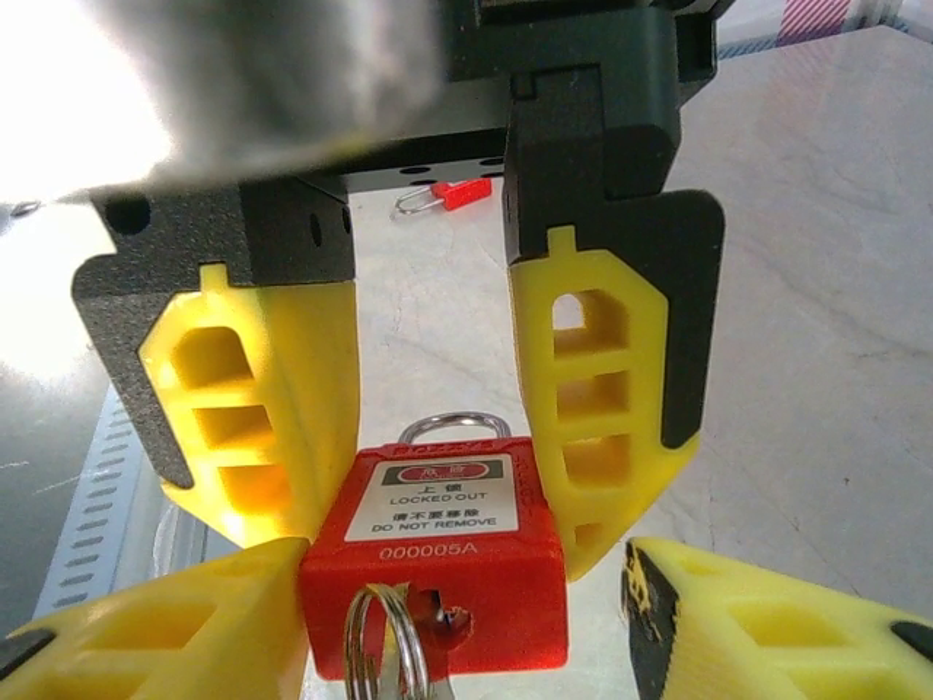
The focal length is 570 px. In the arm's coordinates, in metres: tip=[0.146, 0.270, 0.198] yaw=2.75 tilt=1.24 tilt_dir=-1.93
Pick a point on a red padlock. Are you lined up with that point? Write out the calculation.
Red padlock: at (438, 562)
Going straight down, the gripper lands at: (468, 568)
Error right in the image: about -0.003 m
Error up in the image: about -0.005 m
Image right, in the arm's axes = (cos(yaw), sin(yaw)) = (cos(2.75), sin(2.75)) = (-0.924, 0.382)
Image up, in the arm's axes = (-sin(yaw), cos(yaw)) = (-0.382, -0.924)
Move = error right * image right + error up * image up = -0.003 * (-0.924, 0.382) + (-0.005) * (-0.382, -0.924) = (0.005, 0.003) m
Goal = tip + move = (0.146, 0.270) + (0.005, 0.003) = (0.151, 0.273) m
Length of the move = sqrt(0.005^2 + 0.003^2) = 0.006 m
Lined up (within 0.02 m)? 0.006 < 0.02, so yes
